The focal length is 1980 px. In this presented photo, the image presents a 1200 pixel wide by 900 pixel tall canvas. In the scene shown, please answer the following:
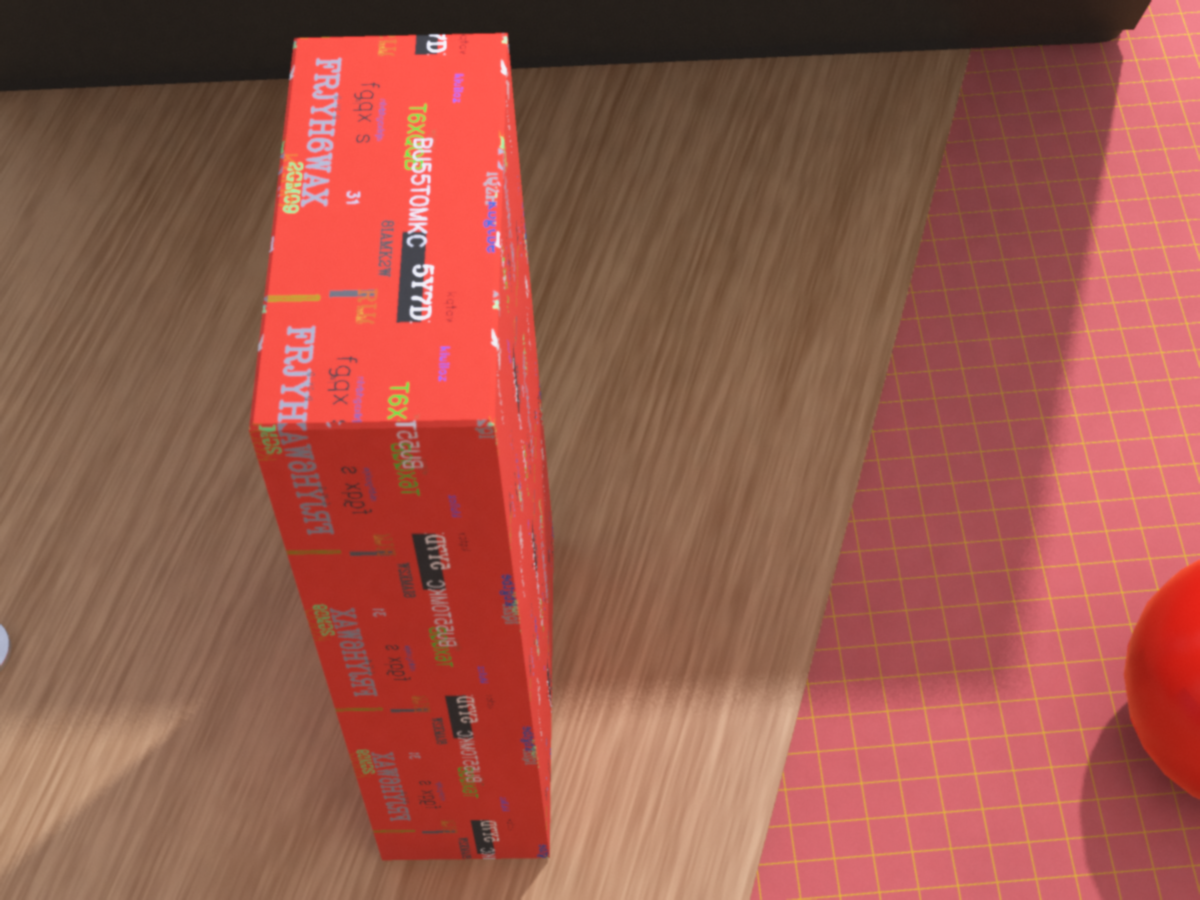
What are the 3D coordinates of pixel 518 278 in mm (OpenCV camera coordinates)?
(-15, -33, 376)

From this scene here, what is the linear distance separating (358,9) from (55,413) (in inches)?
5.45

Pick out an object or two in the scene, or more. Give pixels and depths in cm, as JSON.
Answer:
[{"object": "box", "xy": [414, 435], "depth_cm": 31.1}]

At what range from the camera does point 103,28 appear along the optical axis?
555 mm

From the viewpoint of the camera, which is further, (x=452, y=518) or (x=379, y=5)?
(x=379, y=5)

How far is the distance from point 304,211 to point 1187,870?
256 millimetres

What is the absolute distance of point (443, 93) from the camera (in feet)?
1.141

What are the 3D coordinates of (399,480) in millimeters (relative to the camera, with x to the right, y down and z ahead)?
(-33, 5, 322)

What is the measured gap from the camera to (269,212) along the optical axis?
1.854ft

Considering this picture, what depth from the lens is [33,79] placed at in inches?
23.17

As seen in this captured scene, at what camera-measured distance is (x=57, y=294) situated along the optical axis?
1.806ft

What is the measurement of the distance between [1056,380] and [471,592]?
231 mm

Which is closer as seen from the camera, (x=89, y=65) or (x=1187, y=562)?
(x=1187, y=562)

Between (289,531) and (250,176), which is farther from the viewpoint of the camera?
(250,176)

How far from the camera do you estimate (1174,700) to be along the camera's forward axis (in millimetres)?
428

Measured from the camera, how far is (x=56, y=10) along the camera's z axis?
542 millimetres

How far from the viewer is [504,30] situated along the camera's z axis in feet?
1.861

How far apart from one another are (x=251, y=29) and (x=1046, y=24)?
23.0 cm
